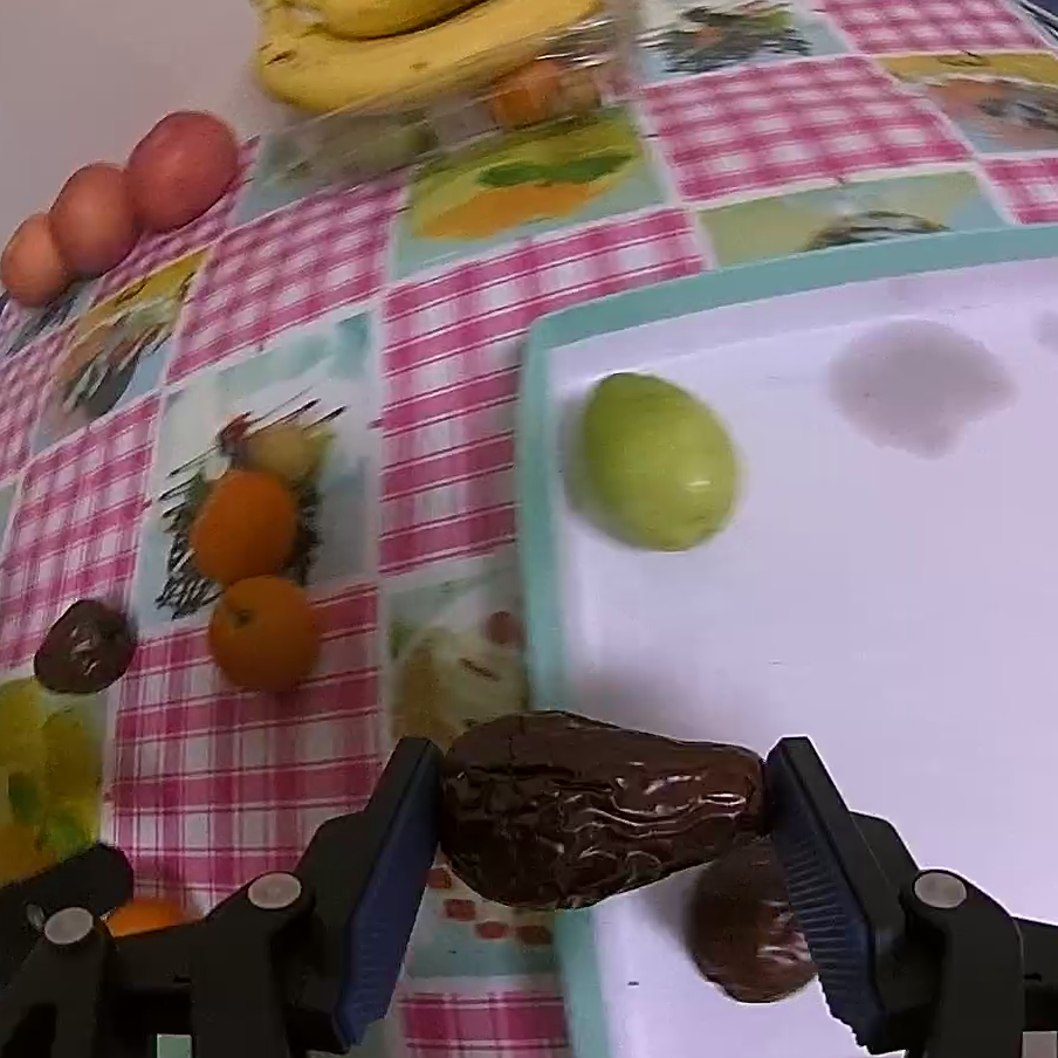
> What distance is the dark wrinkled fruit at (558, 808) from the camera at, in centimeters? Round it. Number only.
10
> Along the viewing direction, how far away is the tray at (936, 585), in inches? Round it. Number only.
7
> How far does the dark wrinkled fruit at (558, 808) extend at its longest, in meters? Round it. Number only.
0.05
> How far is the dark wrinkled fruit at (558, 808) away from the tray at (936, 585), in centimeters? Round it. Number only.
13
